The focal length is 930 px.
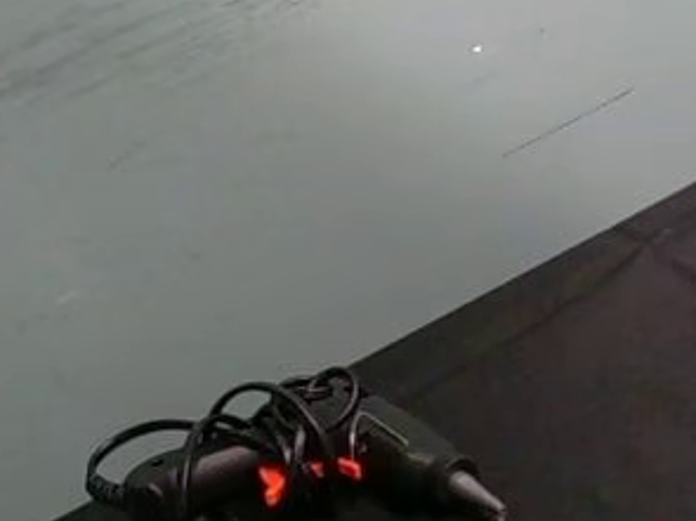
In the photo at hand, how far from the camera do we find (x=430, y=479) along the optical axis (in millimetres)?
333

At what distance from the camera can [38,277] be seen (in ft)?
2.263

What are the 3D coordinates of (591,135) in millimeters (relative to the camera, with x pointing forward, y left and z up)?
(732, -197, 101)

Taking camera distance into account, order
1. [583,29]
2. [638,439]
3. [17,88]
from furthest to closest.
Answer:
[583,29] → [17,88] → [638,439]

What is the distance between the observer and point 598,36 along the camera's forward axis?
0.703 m

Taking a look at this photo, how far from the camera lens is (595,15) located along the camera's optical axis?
696 mm

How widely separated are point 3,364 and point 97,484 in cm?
36.3

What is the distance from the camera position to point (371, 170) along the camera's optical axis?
27.84 inches

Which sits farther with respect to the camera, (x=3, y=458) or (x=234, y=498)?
(x=3, y=458)

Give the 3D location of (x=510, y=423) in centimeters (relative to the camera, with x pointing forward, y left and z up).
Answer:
(36.3, -6.4, -6.3)

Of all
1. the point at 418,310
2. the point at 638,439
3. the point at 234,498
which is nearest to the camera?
the point at 638,439

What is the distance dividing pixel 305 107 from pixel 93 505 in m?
0.339

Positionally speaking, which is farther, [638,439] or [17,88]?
[17,88]

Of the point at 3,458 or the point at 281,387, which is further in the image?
the point at 3,458

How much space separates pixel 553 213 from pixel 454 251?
0.290 ft

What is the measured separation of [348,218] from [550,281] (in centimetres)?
30.1

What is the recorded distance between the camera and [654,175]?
758 mm

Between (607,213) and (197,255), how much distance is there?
33.3cm

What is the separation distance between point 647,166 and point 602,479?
0.491 meters

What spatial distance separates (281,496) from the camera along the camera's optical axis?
0.344 metres

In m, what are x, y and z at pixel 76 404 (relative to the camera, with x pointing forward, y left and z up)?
(0.730, 0.199, -0.106)

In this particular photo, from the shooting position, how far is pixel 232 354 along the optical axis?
0.740 metres

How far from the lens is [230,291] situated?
72.0cm
